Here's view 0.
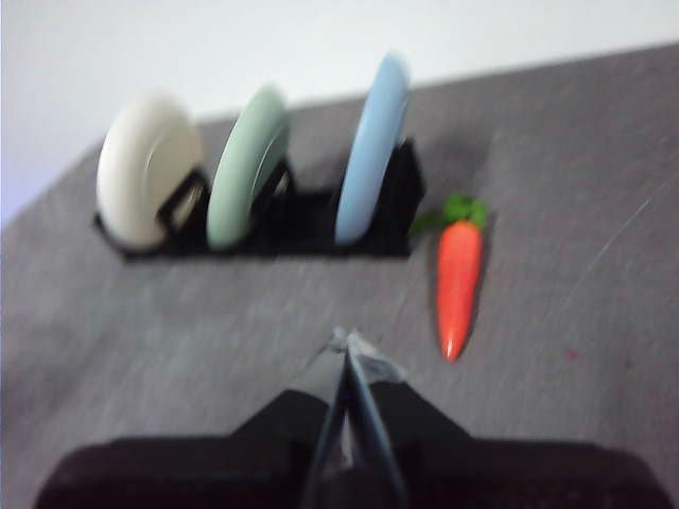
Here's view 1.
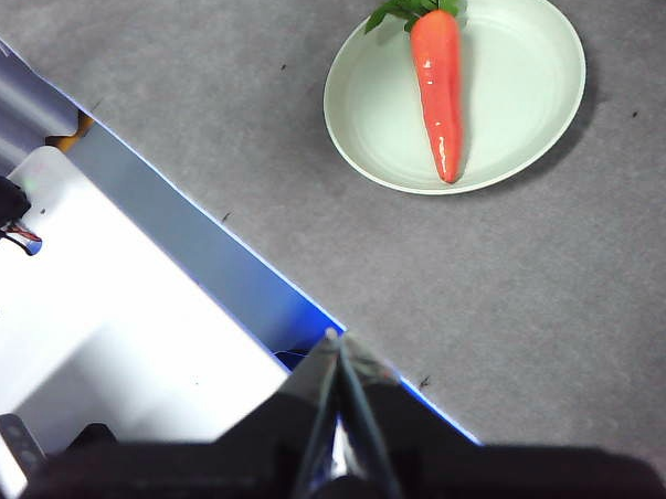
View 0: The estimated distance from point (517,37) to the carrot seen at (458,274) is 0.450 m.
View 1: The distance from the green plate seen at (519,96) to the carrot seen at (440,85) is 0.064 m.
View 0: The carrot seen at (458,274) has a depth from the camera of 0.428 m.
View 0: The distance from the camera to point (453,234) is 0.454 m.
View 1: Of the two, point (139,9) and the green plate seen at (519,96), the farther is point (139,9).
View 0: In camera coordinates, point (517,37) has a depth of 0.695 m.
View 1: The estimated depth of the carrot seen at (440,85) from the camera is 0.376 m.
